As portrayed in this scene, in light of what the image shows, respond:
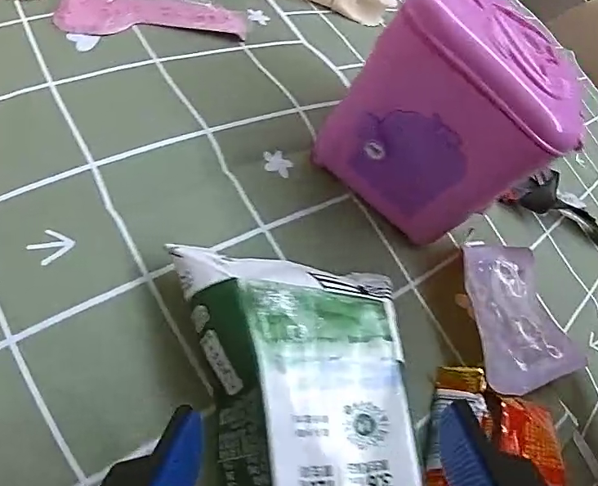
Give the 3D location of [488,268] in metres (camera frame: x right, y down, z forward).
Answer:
(0.088, 0.011, 0.221)

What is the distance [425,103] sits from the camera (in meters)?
0.168

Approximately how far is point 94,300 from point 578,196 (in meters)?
0.334

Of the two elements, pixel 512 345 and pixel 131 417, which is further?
pixel 512 345

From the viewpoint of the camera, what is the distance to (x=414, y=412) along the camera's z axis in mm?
181

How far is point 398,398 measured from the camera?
0.476 feet

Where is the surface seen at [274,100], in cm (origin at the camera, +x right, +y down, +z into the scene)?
(-1.2, -6.7, 23.0)

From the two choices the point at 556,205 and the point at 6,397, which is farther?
the point at 556,205

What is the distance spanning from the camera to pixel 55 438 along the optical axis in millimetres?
125

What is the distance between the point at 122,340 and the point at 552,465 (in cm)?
16.4

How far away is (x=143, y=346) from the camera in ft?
0.493

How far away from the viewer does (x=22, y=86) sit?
175mm

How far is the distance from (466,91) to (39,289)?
152 millimetres

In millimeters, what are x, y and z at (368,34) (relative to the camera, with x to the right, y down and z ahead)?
(43, -135, 302)

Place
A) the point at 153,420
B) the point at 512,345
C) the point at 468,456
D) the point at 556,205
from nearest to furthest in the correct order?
1. the point at 468,456
2. the point at 153,420
3. the point at 512,345
4. the point at 556,205

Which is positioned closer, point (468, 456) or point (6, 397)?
point (468, 456)

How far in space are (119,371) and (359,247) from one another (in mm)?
110

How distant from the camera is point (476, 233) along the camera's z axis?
0.828 feet

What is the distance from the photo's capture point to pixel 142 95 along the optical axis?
0.651ft

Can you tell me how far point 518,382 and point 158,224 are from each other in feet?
0.521

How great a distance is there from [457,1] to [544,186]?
157mm

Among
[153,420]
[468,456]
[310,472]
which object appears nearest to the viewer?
[468,456]

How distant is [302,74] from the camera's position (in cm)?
25.0
